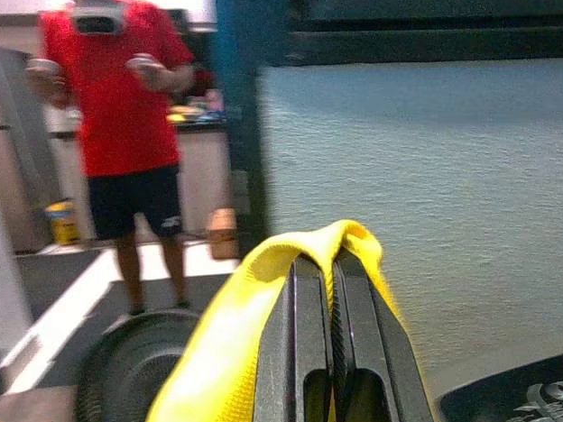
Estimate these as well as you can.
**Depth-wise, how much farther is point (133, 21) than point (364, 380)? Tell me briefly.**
108.5 cm more distance.

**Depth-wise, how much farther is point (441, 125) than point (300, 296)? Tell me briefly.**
19.4 cm more distance.

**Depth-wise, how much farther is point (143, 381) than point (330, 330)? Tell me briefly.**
51.7 cm more distance.

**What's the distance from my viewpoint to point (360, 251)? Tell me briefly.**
Depth: 10.0 cm.

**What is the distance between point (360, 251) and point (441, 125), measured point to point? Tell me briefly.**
Close to 21.5 cm.

